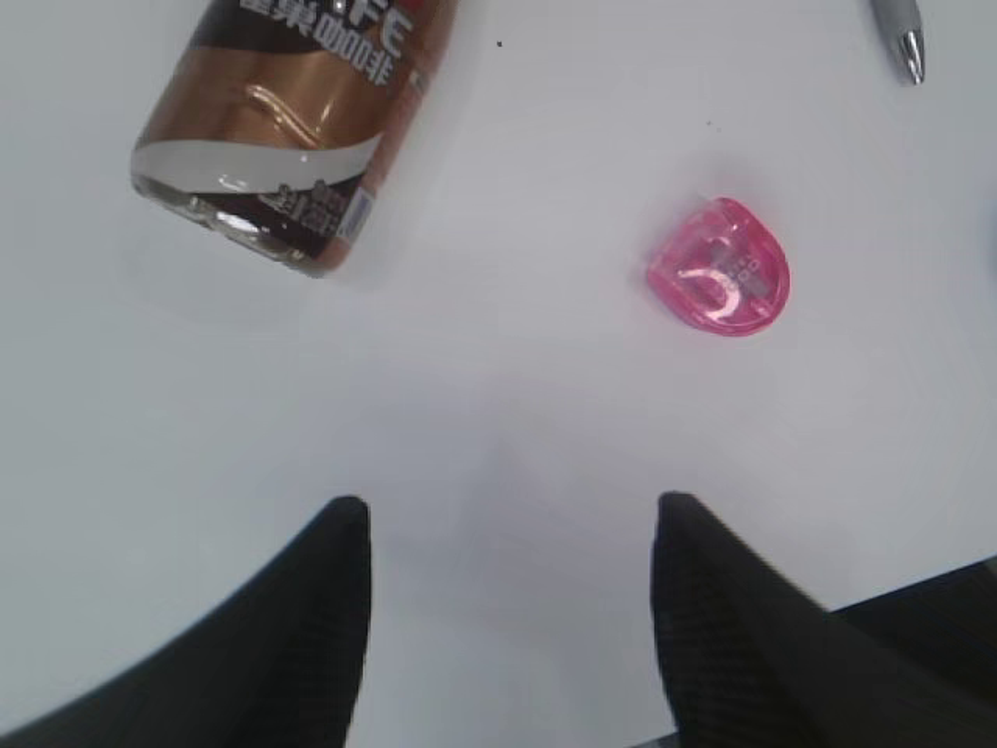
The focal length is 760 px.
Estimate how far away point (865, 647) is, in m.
0.078
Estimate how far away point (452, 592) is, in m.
0.260
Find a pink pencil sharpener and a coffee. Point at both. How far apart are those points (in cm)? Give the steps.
Pink pencil sharpener: at (720, 268), depth ≈ 24.0 cm
Coffee: at (295, 123), depth ≈ 17.9 cm
Gap across the image ≈ 11.9 cm
Depth gap = 24.0 - 17.9 = 6.1 cm
Distance = sqrt(gap across the image^2 + depth gap^2) = sqrt(11.9^2 + 6.1^2) = 13.4 cm
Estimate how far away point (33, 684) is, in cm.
24.9
